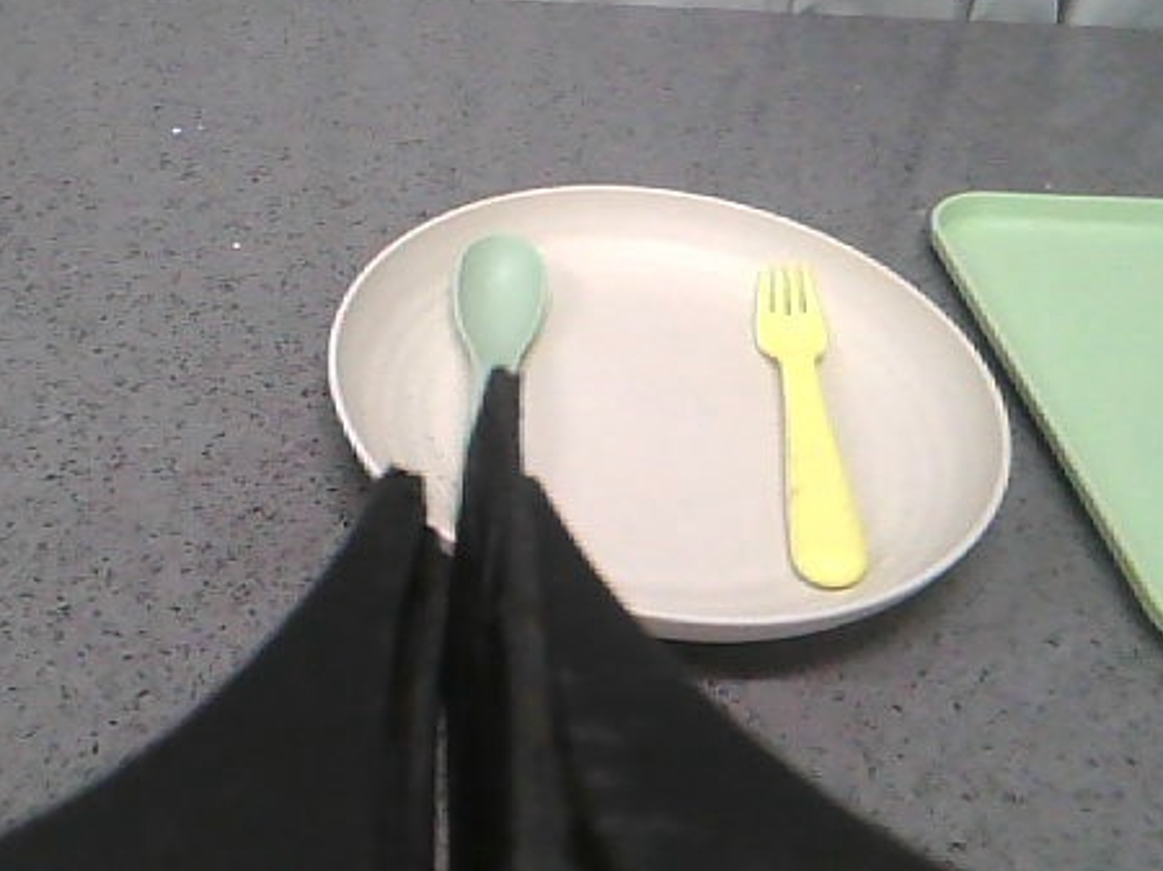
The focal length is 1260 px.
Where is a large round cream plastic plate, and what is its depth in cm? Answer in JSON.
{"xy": [652, 396], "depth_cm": 45.0}
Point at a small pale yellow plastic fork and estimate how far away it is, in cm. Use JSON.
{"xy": [823, 520], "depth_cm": 39.2}
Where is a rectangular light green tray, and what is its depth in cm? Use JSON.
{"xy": [1138, 319], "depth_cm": 50.6}
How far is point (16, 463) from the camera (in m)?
0.409
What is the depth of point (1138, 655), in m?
0.370
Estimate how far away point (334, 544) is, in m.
0.388
